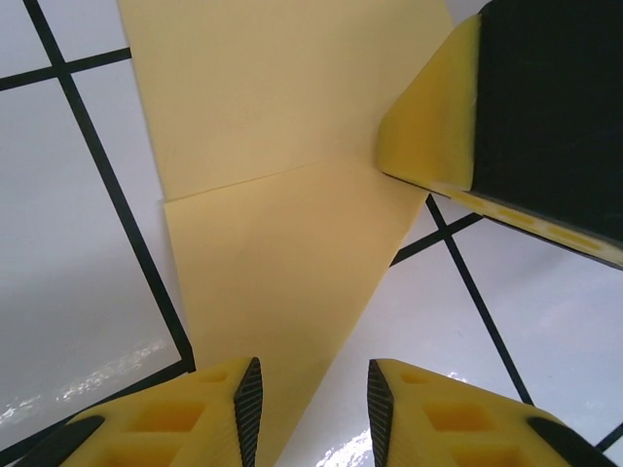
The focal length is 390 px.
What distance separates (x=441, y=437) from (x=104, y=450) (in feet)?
0.16

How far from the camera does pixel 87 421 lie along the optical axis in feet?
0.20

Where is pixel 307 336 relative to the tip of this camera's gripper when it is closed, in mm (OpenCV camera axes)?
(-2, -2, 31)

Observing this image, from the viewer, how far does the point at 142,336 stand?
0.373 feet

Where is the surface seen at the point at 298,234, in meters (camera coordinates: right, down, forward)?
(-0.004, 0.000, 0.129)

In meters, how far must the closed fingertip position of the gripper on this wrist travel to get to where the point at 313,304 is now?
0.04

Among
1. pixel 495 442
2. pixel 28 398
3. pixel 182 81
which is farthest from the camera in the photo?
pixel 182 81

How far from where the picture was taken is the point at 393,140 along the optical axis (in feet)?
0.39

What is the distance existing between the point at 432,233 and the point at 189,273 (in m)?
0.09

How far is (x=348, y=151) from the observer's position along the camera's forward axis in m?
0.14

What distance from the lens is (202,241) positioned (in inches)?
4.81

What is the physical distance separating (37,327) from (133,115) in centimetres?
7.0

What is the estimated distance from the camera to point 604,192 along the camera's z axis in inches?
2.37

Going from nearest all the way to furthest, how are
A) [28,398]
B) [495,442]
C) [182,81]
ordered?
[495,442], [28,398], [182,81]

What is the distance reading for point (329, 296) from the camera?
12.9 cm

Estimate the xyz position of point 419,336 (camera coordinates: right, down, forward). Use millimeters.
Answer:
(39, 35, 136)

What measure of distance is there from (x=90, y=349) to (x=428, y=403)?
0.09 meters

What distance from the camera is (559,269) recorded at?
156 millimetres

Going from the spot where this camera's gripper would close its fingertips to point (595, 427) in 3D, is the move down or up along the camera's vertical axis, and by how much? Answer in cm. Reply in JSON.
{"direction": "down", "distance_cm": 4.0}

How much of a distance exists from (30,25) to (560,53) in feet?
0.48

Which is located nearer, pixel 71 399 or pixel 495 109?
pixel 495 109

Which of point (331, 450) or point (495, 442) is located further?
point (331, 450)

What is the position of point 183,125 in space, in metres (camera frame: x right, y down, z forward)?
(-0.042, -0.036, 0.127)

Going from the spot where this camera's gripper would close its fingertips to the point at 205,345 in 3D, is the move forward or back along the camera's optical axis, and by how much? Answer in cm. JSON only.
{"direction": "forward", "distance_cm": 2.3}

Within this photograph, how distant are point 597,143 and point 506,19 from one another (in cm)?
2.8

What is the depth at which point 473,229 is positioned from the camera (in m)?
0.15

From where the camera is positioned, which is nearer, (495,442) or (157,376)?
(495,442)
